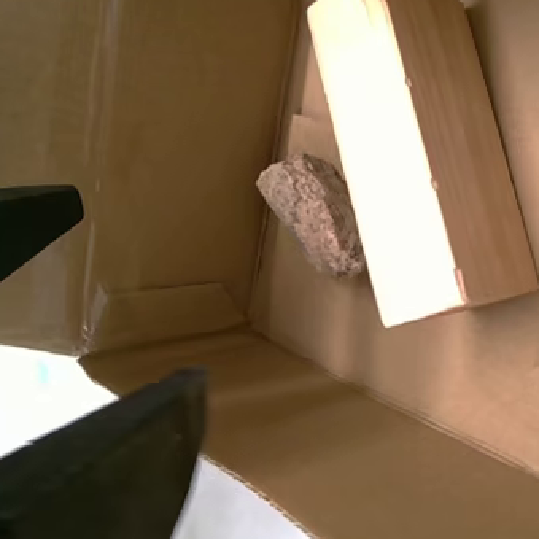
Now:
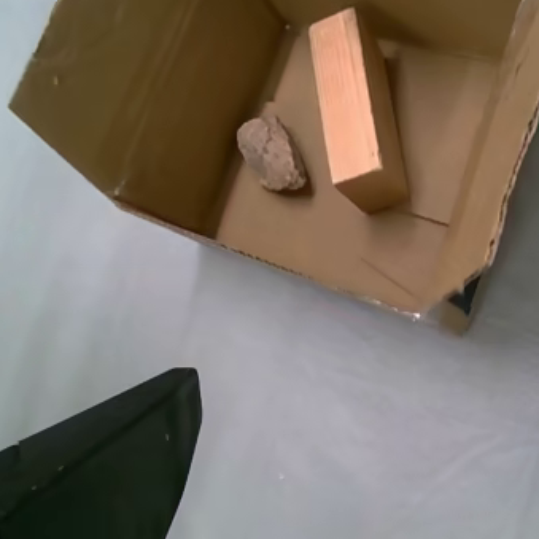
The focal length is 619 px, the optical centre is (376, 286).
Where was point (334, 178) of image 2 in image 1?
[386, 317]
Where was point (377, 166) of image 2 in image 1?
[455, 300]
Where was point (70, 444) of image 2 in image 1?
on the gripper
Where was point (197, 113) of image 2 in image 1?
[183, 181]
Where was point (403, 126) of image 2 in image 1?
[513, 144]
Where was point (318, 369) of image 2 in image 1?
out of view
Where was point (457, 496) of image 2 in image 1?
out of view
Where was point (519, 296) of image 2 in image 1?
out of view
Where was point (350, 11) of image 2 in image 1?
out of view
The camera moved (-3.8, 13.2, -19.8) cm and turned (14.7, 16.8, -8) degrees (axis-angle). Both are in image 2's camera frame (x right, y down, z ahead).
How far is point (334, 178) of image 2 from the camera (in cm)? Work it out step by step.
Same point in image 1: (386, 317)
Lens distortion: small
With the camera's turn undone = (386, 317) rotated by (-14.7, -16.8, 8) degrees = (179, 475)
Parallax in y = 475 - 178 = 297 px
Pixels from centre = 475 - 286 = 189 px
Depth = (focal length · move down - pixels from centre · move ahead) / parallax = (619 · 13.2 - 189 · (-19.8)) / 297 = (8170.8 - (-3742.2)) / 297 = 11913 / 297 = 40.1 cm
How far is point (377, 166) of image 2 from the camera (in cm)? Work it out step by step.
Same point in image 1: (455, 300)
Lens distortion: small
With the camera's turn undone = (455, 300) rotated by (-14.7, -16.8, 8) degrees = (257, 463)
Parallax in y = 463 - 166 = 297 px
Pixels from centre = 463 - 286 = 177 px
Depth = (focal length · move down - pixels from centre · move ahead) / parallax = (619 · 13.2 - 177 · (-19.8)) / 297 = (8170.8 - (-3504.6)) / 297 = 11675.4 / 297 = 39.3 cm
